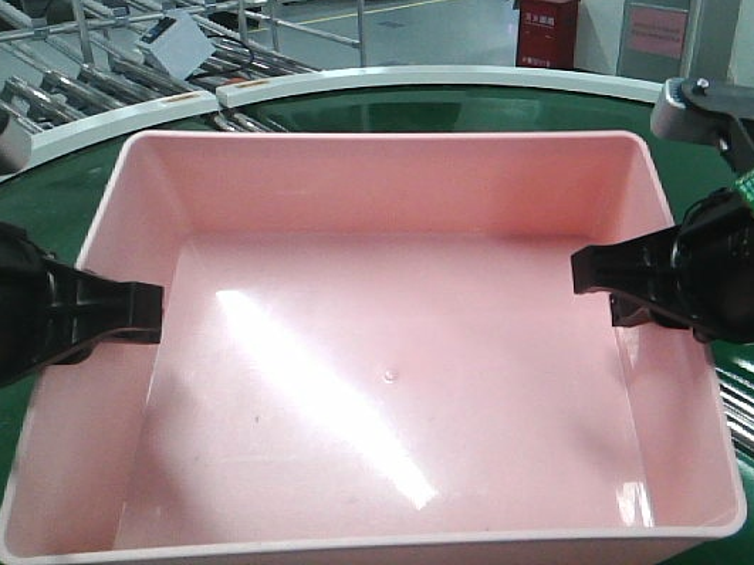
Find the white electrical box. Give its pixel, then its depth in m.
(173, 41), 1.969 m
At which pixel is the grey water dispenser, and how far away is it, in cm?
(680, 14), 331.4 cm
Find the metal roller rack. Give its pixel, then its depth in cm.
(93, 22), 219.6 cm
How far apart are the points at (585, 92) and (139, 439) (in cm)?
146.5
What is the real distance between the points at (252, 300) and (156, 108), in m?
1.205
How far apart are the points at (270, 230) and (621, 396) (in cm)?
26.4
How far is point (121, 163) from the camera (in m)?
0.417
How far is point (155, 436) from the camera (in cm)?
41.8
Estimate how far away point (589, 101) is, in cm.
170.3
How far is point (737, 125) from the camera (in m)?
0.331
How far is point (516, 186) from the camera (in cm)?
47.6
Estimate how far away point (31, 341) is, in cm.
31.3
